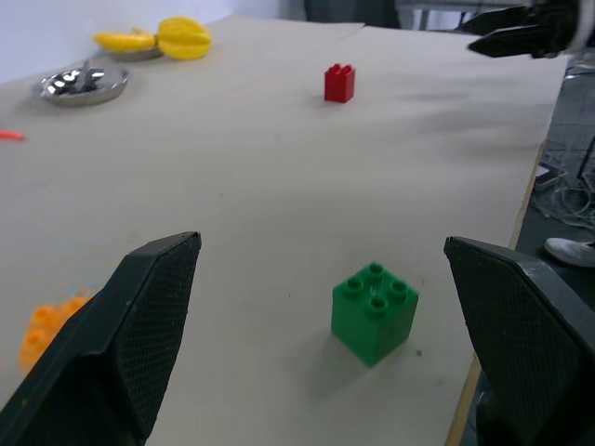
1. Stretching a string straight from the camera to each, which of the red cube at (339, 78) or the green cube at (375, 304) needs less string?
the green cube
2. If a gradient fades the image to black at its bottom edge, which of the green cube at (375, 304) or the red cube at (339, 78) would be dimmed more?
the green cube
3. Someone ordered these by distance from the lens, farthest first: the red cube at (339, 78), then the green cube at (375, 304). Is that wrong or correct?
correct
